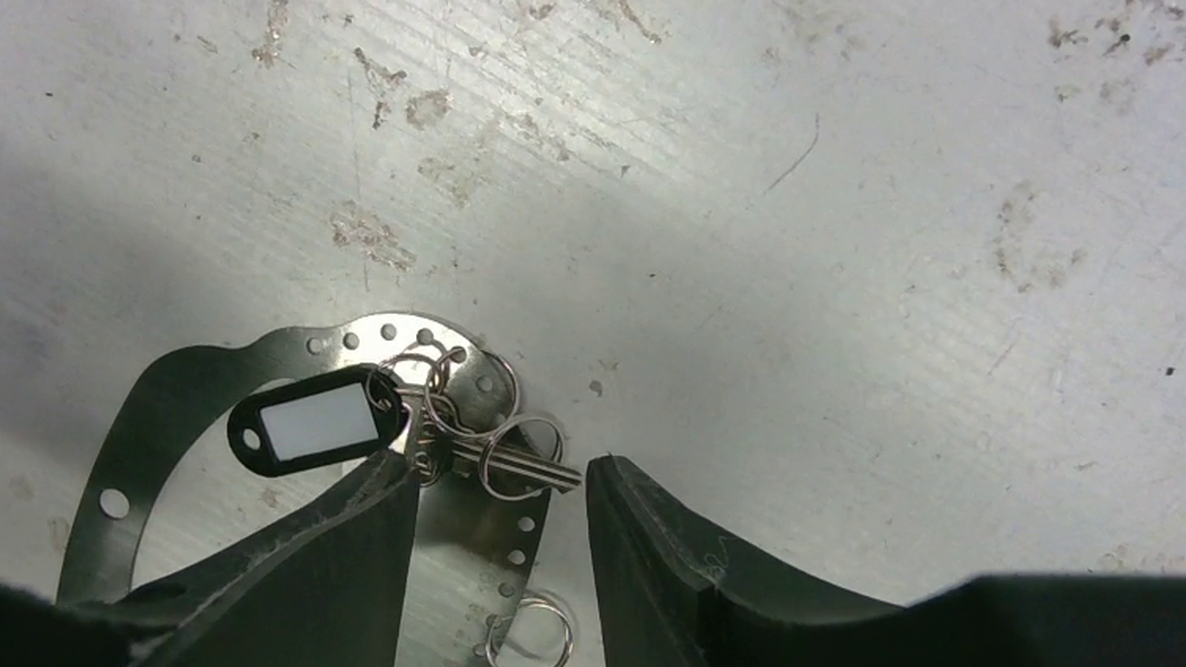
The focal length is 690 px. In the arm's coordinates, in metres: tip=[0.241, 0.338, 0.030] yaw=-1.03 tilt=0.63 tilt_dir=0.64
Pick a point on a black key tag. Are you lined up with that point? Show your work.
Black key tag: pixel (328, 418)
Where the gripper would land, going straight down: (506, 427)
Error right in the image ≈ -0.046 m
Error up in the image ≈ 0.002 m
Image right, in the arm's axes = (cos(yaw), sin(yaw)) = (cos(-1.03), sin(-1.03)) = (0.515, -0.857)
Image up, in the arm's axes = (-sin(yaw), cos(yaw)) = (0.857, 0.515)
Move = error right * image right + error up * image up = -0.046 * (0.515, -0.857) + 0.002 * (0.857, 0.515) = (-0.022, 0.040) m
New position = tip + move = (0.241, 0.338) + (-0.022, 0.040) = (0.219, 0.378) m
Length of the move = sqrt((-0.022)^2 + 0.040^2) = 0.046 m
Lined up (within 0.02 m)? 0.046 >= 0.02, so no
